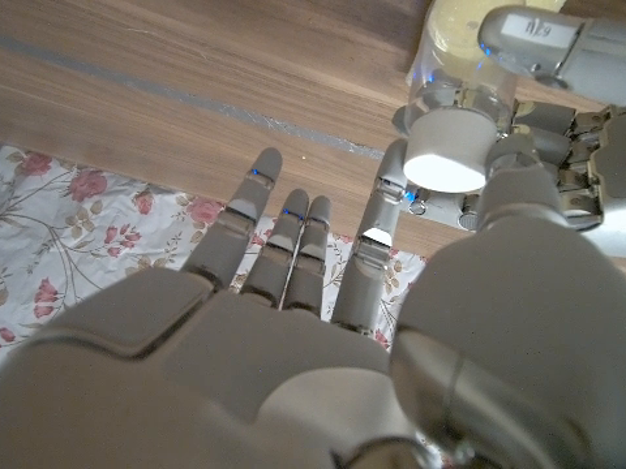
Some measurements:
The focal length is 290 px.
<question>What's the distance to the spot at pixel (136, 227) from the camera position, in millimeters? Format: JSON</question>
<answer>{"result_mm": 549}</answer>
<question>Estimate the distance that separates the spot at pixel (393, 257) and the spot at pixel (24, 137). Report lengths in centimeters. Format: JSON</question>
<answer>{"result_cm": 66.4}</answer>
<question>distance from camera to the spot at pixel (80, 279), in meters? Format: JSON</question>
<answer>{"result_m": 0.511}</answer>
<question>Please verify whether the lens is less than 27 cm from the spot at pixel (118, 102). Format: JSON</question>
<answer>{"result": false}</answer>
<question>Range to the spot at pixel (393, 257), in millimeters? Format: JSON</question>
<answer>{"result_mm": 607}</answer>
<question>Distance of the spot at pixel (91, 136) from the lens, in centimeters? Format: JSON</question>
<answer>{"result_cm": 44.8}</answer>
